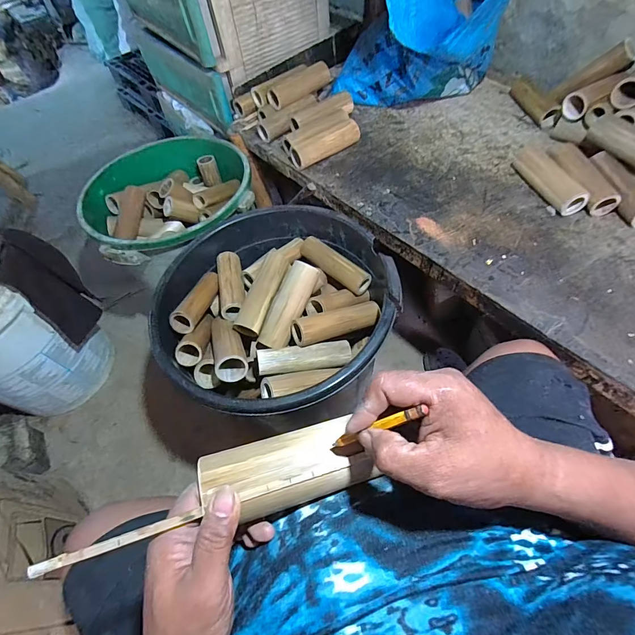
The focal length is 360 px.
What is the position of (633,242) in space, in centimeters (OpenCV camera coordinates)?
(60.2, -14.3, 68.1)

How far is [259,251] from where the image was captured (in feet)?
2.991

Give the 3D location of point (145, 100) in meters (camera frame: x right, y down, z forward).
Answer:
(-0.987, -1.243, 2.049)

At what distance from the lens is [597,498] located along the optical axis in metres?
0.227

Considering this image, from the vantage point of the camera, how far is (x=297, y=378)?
0.664 metres

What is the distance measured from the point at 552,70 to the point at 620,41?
169mm

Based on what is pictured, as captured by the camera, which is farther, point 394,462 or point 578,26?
point 578,26

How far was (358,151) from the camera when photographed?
92.4 centimetres

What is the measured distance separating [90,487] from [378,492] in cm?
109.4

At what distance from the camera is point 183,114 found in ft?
4.326

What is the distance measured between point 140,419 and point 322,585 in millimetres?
1107

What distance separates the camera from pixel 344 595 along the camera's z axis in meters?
0.230

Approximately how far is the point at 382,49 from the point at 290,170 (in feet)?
1.275

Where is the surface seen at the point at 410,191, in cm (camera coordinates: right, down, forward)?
(21.3, -28.8, 81.7)

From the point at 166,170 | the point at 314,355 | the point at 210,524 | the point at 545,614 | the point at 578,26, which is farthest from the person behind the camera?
the point at 166,170

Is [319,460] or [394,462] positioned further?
[319,460]

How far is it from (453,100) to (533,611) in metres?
1.140

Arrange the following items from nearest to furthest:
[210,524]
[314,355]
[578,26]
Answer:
[210,524] → [314,355] → [578,26]

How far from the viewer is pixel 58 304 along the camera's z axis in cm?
100.4

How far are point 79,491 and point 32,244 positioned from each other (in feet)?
2.271

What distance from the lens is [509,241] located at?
0.707 meters

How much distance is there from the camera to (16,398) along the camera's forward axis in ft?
3.437
